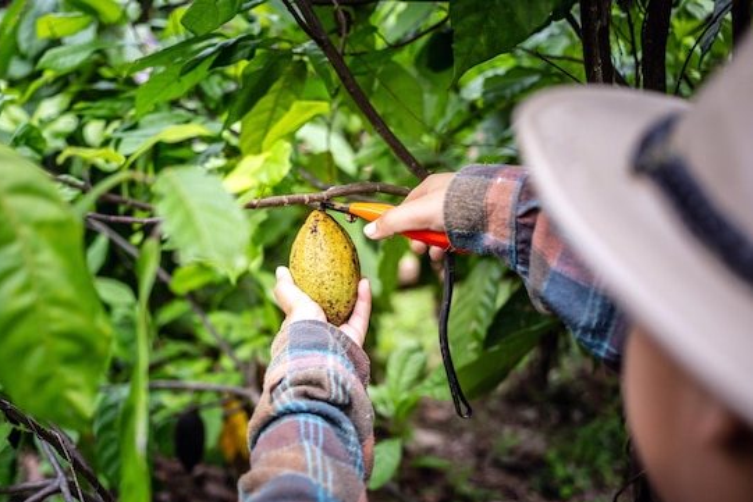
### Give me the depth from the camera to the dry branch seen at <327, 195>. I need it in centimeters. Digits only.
144.4

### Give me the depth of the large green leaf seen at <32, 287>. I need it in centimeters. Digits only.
105.9

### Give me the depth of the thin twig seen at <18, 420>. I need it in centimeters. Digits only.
156.9

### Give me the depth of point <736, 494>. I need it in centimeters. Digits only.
99.8

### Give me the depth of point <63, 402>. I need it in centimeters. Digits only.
107.0

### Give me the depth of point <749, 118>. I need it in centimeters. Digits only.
97.7

